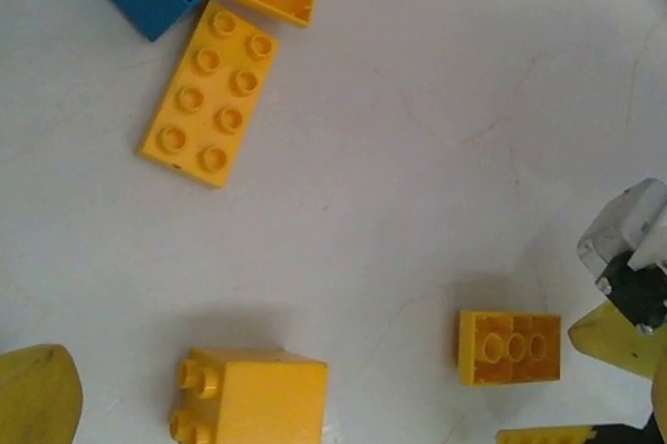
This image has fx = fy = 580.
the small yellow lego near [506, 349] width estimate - 1.2 in.
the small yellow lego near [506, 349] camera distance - 10.4 in.
